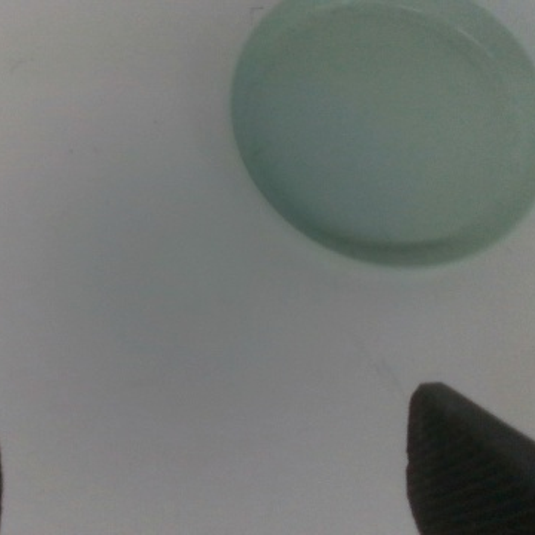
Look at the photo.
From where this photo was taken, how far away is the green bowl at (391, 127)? around 0.402 metres
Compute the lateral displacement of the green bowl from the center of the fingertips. right: 0.119 metres
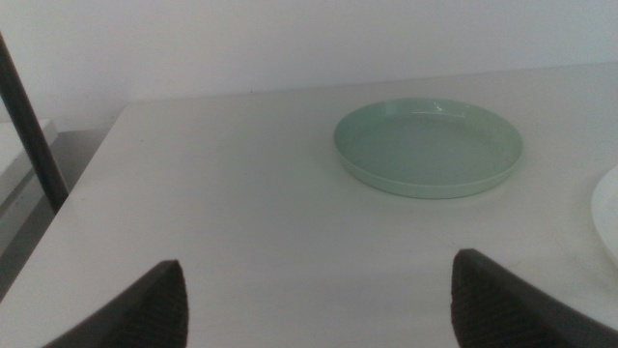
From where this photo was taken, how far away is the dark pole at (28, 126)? around 0.394 metres
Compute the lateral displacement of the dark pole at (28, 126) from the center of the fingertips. left: 0.255 metres
